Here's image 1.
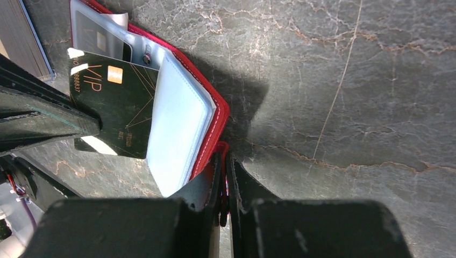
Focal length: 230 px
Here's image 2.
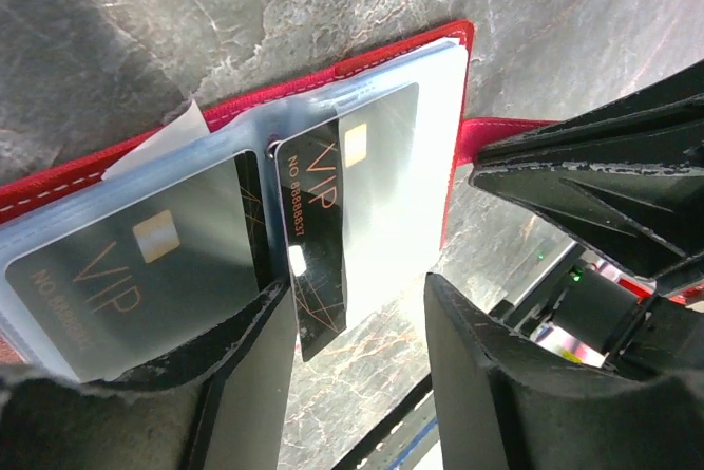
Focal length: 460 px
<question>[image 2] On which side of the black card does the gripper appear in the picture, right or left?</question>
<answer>right</answer>
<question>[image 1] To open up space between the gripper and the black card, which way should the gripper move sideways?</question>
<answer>right</answer>
